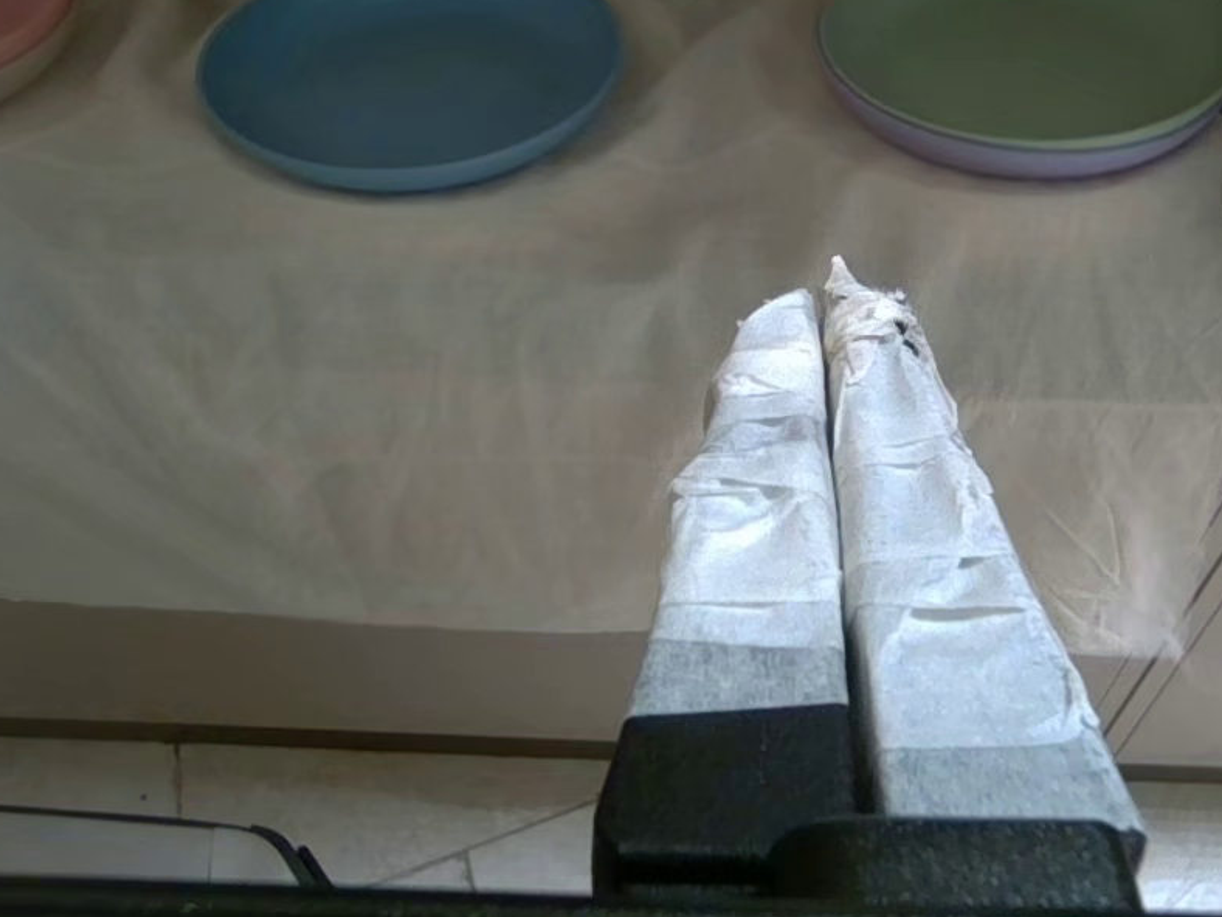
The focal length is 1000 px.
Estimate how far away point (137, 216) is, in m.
0.428
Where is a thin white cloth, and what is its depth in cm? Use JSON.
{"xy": [146, 379], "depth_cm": 44.0}
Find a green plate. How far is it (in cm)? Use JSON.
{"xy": [1035, 38], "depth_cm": 50.4}
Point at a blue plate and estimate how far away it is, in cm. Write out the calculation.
Pixel: (421, 61)
Edges: (199, 84), (623, 56)
Span in pixels = √((623 − 199)² + (84 − 56)²) = 425 px
Real span ≈ 19.5 cm
Depth = focal length × real span ÷ span in pixels = 1000 × 19.5 ÷ 425 = 45.9 cm
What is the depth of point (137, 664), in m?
0.646
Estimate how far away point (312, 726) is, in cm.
69.8
